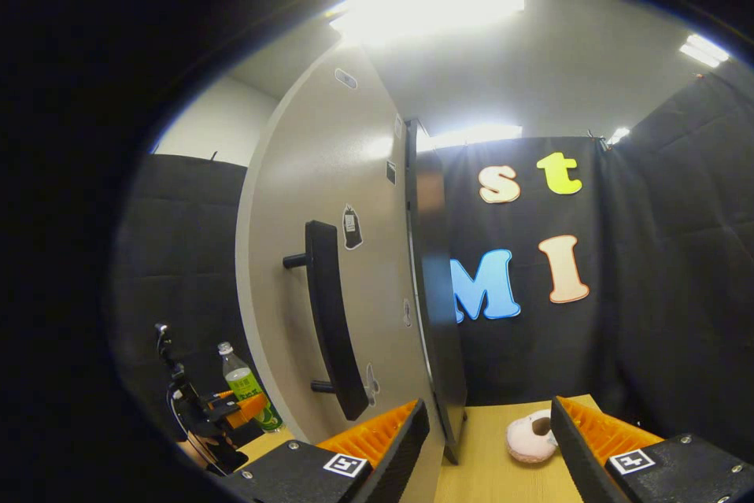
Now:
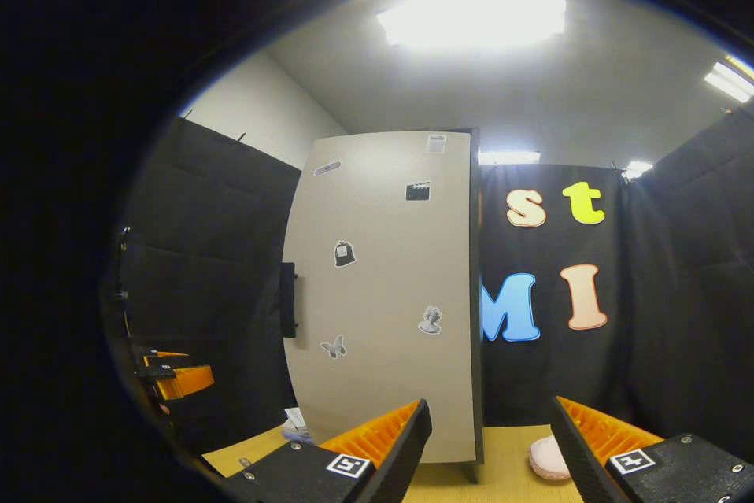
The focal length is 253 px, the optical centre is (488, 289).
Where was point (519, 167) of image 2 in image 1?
[491, 143]
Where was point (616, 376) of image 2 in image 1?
[604, 351]
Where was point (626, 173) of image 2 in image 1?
[604, 140]
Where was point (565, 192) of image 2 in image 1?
[539, 164]
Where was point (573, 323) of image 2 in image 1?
[554, 296]
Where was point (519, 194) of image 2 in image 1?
[491, 170]
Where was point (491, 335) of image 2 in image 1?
[473, 314]
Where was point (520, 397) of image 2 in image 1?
[507, 375]
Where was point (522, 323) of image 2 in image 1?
[502, 299]
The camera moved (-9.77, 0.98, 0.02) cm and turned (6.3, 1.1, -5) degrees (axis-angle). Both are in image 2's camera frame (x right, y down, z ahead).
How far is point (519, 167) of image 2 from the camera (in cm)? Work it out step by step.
Match in image 1: (491, 143)
Lens distortion: too large to triangulate
Depth by eye ≈ 108.6 cm
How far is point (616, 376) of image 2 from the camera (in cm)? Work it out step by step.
Match in image 1: (604, 351)
Lens distortion: too large to triangulate
Depth by eye ≈ 80.6 cm
